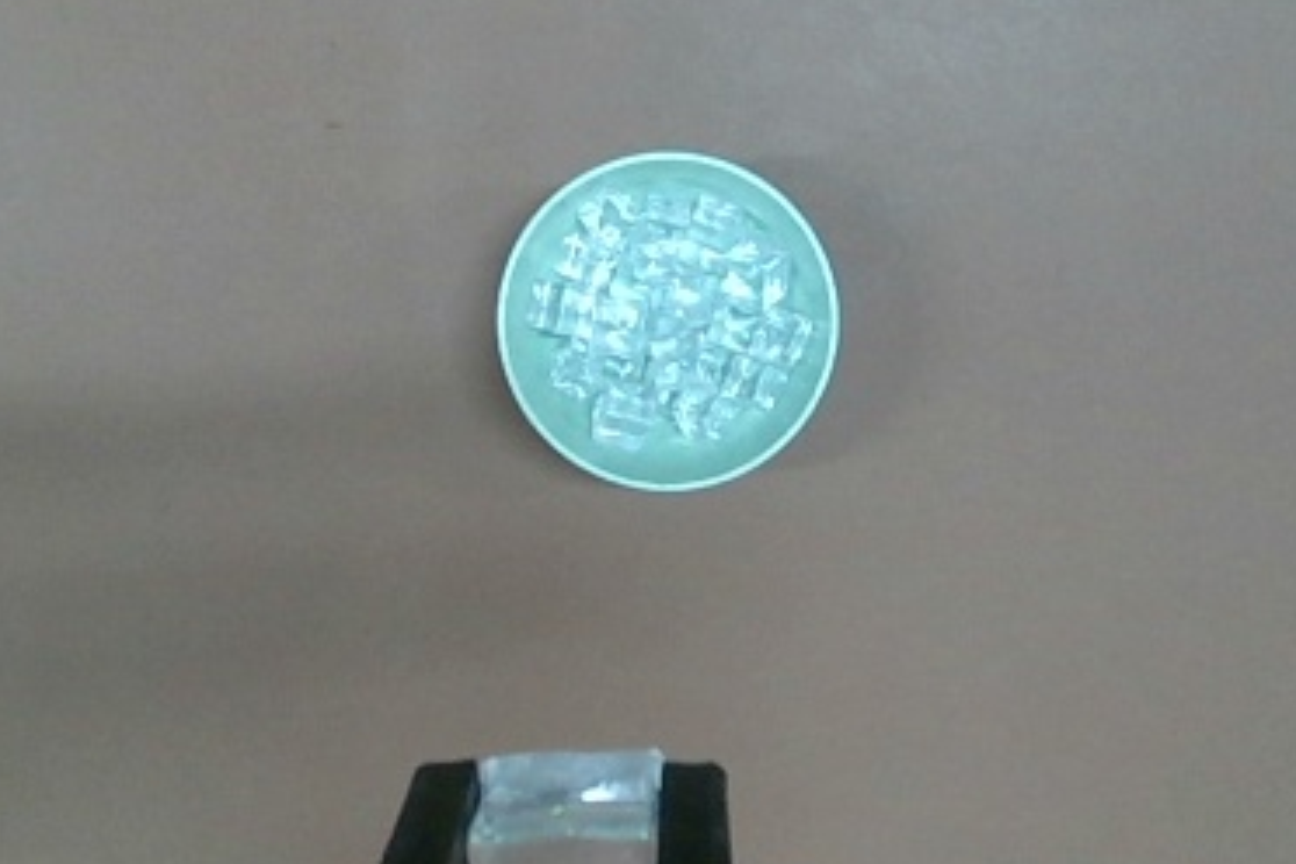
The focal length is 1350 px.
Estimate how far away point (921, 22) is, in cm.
56.3
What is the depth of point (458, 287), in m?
0.583
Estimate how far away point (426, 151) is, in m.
0.576
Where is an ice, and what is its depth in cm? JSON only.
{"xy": [566, 820], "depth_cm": 14.8}
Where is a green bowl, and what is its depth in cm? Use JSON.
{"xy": [667, 465], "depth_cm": 55.7}
